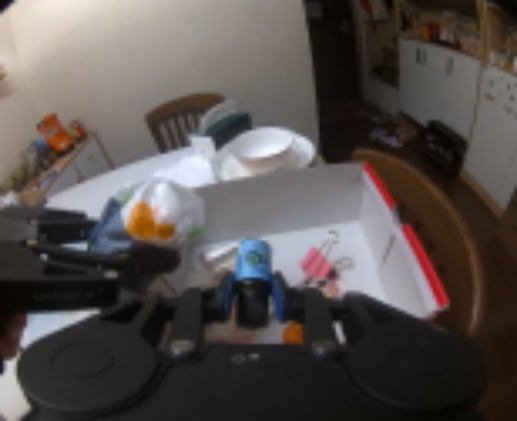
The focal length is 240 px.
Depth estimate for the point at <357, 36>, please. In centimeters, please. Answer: 200.8 cm
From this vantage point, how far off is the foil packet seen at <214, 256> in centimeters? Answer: 35.5 cm
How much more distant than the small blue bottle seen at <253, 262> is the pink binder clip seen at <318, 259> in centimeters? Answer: 15.1 cm
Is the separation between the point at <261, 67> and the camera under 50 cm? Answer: No
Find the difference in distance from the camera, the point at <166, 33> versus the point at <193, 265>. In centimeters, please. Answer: 50.7 cm
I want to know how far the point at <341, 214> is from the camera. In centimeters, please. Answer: 34.2 cm
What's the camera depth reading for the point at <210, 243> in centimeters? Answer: 37.6 cm
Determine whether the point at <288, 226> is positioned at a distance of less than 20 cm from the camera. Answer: No
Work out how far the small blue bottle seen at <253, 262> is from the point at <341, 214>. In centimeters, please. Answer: 24.6 cm
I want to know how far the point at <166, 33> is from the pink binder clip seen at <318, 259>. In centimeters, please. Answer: 123.2 cm
